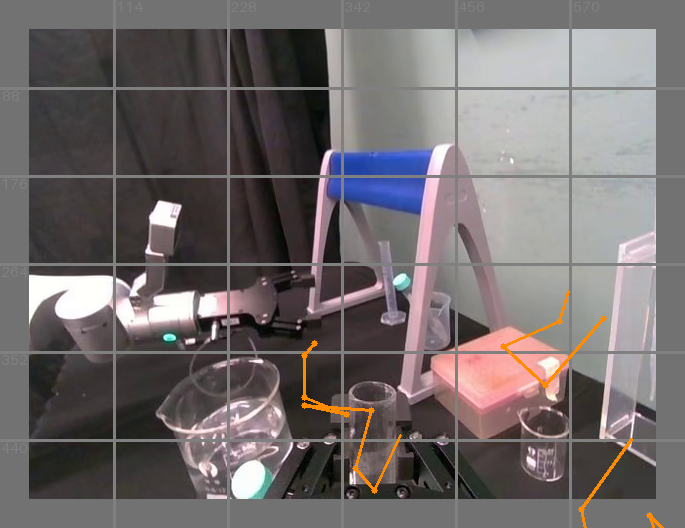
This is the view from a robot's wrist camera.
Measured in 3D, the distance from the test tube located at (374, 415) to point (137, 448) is 41.0 cm.
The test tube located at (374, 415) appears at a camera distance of 14.5 cm.
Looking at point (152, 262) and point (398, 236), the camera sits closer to point (152, 262).
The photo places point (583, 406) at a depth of 39.6 cm.
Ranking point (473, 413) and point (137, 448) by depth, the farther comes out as point (137, 448).
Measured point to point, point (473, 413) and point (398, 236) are 89.2 cm apart.
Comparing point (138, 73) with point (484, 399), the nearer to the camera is point (484, 399).
